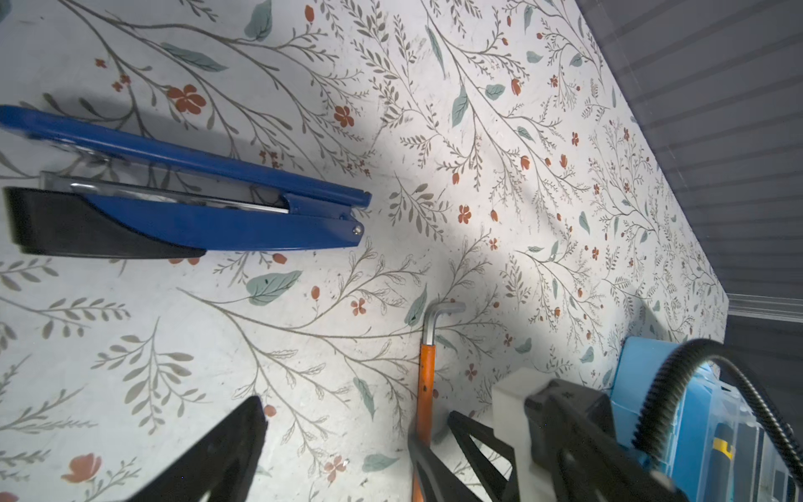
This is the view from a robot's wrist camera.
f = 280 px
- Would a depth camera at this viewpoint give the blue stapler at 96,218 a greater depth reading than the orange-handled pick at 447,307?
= no
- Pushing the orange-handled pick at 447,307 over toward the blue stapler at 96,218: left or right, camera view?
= left
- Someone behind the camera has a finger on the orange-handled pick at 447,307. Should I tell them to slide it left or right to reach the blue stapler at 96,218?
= left
